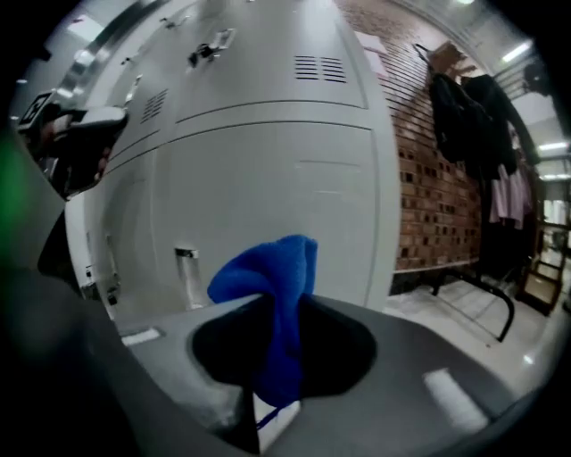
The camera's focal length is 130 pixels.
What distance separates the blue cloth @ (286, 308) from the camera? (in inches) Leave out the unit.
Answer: 3.8
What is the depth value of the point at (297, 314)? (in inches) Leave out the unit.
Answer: 3.8
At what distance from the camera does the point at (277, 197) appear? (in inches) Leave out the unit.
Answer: 5.4
